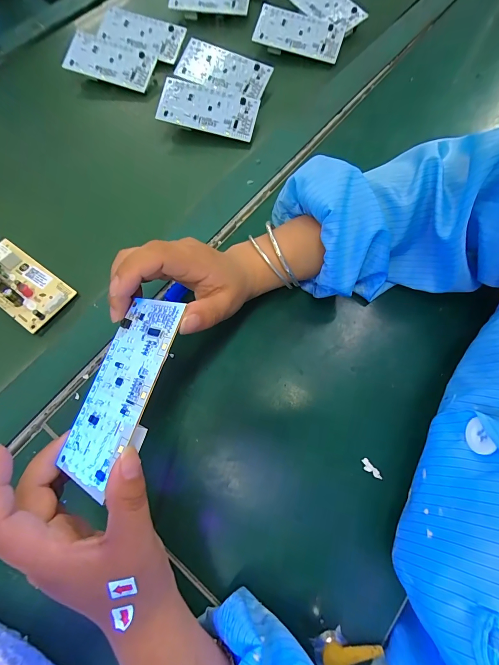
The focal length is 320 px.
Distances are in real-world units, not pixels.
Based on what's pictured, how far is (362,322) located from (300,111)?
0.998 ft

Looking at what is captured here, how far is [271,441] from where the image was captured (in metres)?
0.271

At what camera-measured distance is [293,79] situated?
16.51 inches

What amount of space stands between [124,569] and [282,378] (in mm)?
177

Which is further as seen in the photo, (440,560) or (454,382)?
(454,382)

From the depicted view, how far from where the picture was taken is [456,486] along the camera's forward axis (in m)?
0.178

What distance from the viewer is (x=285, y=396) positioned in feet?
0.932

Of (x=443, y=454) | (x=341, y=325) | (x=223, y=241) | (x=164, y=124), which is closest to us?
(x=443, y=454)

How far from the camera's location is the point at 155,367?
0.183 metres

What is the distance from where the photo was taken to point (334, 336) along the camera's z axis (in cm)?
30.2

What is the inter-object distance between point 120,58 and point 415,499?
0.571 meters

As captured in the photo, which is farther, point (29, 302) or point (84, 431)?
point (29, 302)

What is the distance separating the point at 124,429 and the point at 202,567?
0.140 m

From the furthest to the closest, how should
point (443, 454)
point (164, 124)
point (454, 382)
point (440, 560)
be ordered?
point (164, 124) → point (454, 382) → point (443, 454) → point (440, 560)

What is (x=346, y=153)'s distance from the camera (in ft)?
1.324

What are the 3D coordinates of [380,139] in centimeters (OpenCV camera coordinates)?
(17.1, -25.3, 42.1)

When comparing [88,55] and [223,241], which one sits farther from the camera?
[88,55]

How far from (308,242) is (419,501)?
7.93 inches

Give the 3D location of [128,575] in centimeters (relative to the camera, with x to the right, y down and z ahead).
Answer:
(-6.1, 12.3, 16.0)

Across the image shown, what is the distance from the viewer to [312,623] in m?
0.223

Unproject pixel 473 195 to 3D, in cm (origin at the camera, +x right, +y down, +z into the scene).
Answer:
(15.7, -9.6, 22.7)

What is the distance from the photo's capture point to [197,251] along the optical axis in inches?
8.36

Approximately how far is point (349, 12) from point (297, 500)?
59.5cm
